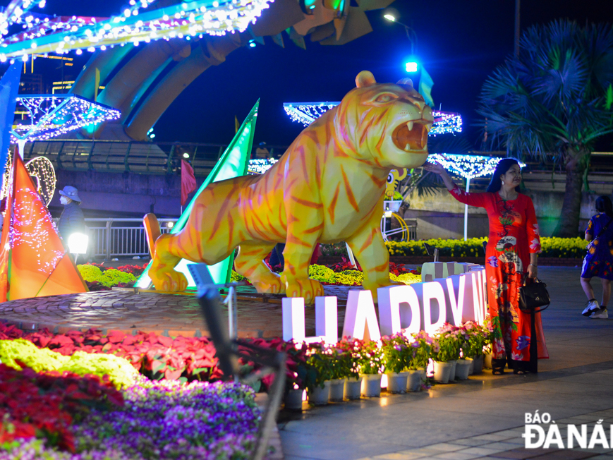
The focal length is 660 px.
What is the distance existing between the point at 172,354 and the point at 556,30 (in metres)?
18.1

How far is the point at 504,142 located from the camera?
68.8ft

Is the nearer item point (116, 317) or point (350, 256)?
point (116, 317)

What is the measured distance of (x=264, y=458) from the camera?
2.61 meters

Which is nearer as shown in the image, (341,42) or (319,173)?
(319,173)

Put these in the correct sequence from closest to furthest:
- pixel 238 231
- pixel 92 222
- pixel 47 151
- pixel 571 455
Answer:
pixel 571 455
pixel 238 231
pixel 92 222
pixel 47 151

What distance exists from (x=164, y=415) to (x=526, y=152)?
20.6 meters

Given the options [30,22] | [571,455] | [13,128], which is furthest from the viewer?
[13,128]

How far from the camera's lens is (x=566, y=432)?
3410 millimetres

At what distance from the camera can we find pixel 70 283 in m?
7.69

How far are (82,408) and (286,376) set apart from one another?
1.46m

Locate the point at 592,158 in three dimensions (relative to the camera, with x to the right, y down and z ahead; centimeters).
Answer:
(1163, -291, 2653)

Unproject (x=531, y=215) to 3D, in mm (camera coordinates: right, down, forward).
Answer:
(1805, -116, 5248)

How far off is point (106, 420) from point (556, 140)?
20.1m

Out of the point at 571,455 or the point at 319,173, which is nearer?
the point at 571,455

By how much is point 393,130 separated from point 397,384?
1.85 metres

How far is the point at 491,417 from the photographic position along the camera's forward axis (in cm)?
378

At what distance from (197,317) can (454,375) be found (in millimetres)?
2063

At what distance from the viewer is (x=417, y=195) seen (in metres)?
25.8

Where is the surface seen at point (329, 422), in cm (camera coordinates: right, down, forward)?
(13, 109, 372)

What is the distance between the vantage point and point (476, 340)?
516cm

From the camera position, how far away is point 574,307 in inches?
385

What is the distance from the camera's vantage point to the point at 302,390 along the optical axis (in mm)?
4071
